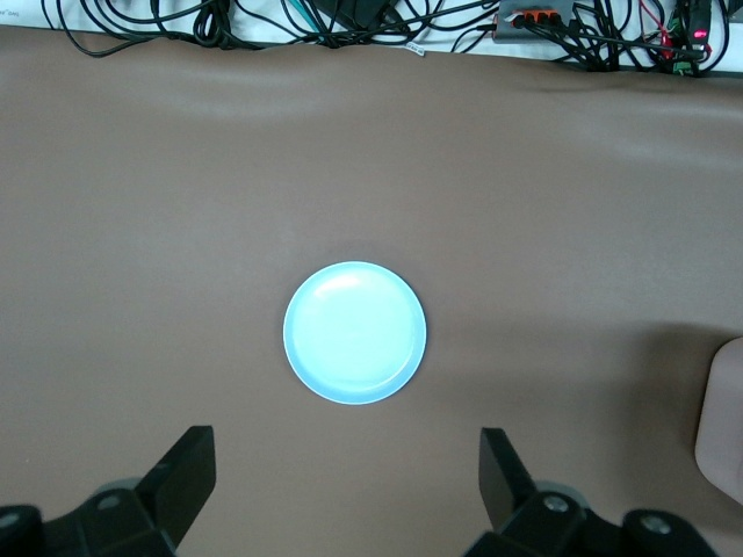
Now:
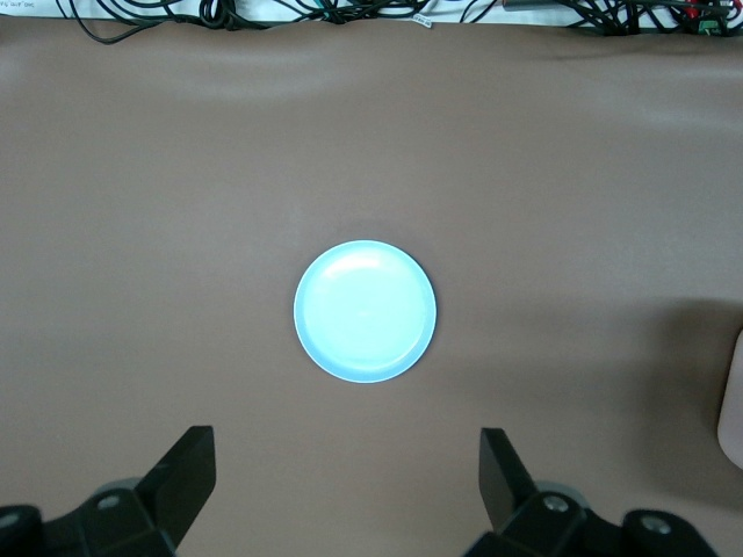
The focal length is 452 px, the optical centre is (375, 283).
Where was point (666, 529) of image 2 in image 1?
on the gripper
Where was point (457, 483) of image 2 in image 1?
[445, 504]
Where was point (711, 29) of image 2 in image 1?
[684, 70]
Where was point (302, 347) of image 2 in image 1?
[290, 367]
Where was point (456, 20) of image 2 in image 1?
[448, 49]
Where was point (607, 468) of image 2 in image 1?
[591, 487]
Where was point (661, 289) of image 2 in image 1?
[641, 313]
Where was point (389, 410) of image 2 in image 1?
[378, 431]
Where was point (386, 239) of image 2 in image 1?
[377, 261]
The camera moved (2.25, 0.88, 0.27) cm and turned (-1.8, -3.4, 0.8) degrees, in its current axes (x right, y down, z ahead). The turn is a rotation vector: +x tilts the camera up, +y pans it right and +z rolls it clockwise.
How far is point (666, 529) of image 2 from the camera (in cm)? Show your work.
Match in image 1: it moves with the camera, so can't triangulate
Depth by eye ≈ 9.4 cm
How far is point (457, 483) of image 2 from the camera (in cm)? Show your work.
Match in image 1: (445, 504)
Lens distortion: small
Corrected for the turn = (445, 504) rotated by (1.8, 3.4, -0.8) degrees = (474, 488)
Disparity in x = 474 - 457 = 17 px
Pixels from centre = 474 - 375 = 99 px
Depth = (focal length * move right - pixels from centre * move ahead) / disparity = (452 * 2.25 - 99 * 0.27) / 17 = (1017 - 26.73) / 17 = 990.27 / 17 = 58.3 cm
